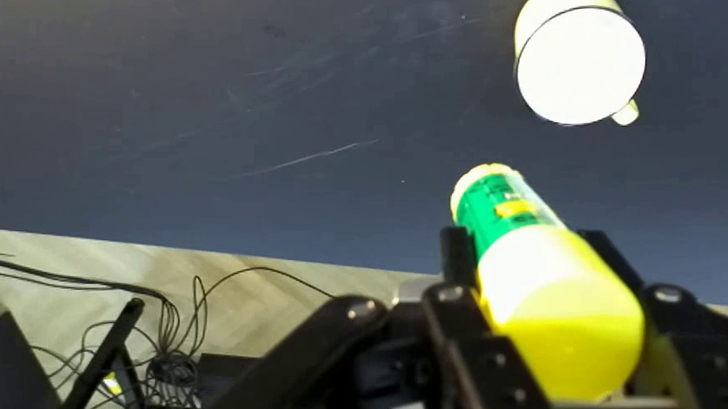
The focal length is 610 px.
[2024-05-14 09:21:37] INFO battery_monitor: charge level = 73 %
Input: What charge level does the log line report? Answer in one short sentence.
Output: The log line reports a charge level of 73%.
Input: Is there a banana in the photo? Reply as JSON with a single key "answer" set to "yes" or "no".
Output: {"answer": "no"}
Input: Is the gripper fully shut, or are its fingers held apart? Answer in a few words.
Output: Held apart, partly open
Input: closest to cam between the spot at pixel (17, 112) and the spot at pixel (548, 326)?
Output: That would be the spot at pixel (548, 326).
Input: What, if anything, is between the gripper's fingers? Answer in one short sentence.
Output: The gripper is holding a yellow, white and green tube that looks like a glue stick.
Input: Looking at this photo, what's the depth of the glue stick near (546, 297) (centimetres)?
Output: Looks like 12.0 centimeters.
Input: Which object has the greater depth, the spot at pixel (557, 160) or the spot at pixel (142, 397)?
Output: The spot at pixel (142, 397) lies farther out.
